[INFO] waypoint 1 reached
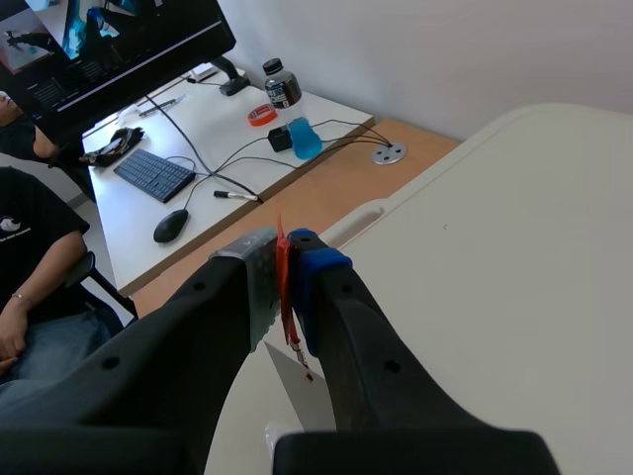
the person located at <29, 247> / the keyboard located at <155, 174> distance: 39.4 cm
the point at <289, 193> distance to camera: 85.3 cm
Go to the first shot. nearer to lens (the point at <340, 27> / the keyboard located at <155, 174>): the point at <340, 27>
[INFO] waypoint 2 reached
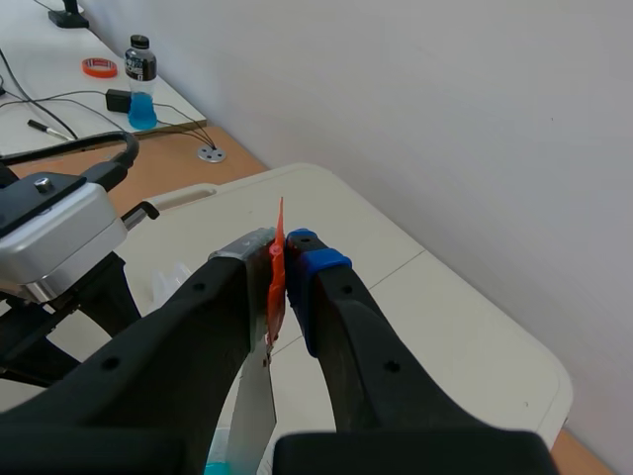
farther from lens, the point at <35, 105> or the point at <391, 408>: the point at <35, 105>
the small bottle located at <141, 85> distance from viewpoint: 94.6 cm
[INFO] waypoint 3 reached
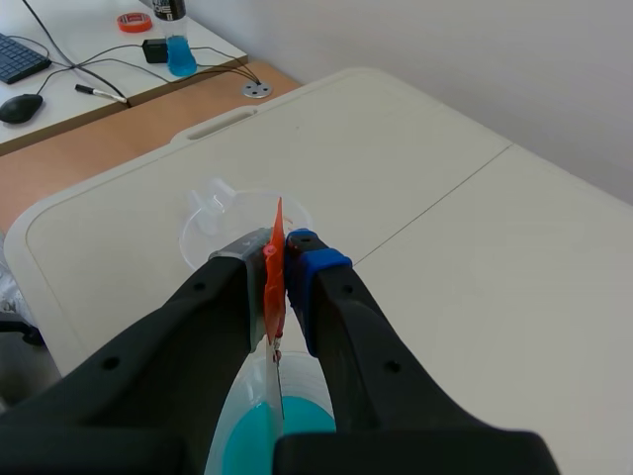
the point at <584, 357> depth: 32.9 cm
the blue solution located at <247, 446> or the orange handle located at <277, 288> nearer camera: the orange handle
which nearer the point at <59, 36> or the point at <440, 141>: the point at <440, 141>
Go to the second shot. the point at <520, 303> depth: 68.8 cm
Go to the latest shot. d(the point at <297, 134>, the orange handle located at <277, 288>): 40.9 cm
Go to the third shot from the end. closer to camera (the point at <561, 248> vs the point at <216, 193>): the point at <561, 248>
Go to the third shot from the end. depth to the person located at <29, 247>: 105.2 cm
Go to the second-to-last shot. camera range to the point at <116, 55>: 126.0 cm
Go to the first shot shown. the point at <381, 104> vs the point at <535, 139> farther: the point at <381, 104>
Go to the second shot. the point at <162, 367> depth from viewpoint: 6.8 cm
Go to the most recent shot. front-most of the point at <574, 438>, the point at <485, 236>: the point at <574, 438>
